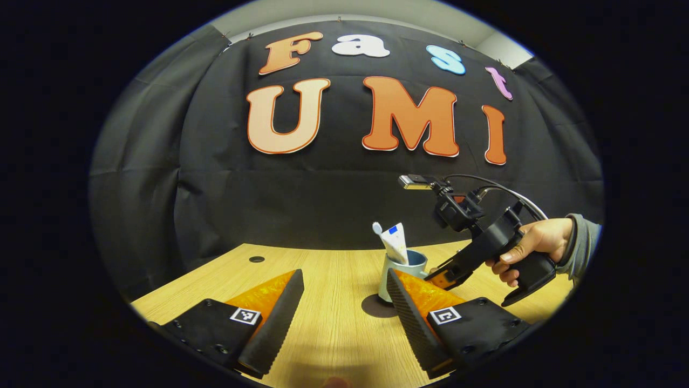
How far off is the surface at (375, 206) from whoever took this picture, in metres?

Roughly 0.609 m from the viewpoint.

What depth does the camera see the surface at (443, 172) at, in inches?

It's 23.0 in away.

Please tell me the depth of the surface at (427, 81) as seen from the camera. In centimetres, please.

About 52.0 cm.

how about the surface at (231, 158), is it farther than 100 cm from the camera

no

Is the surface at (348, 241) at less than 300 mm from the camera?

no

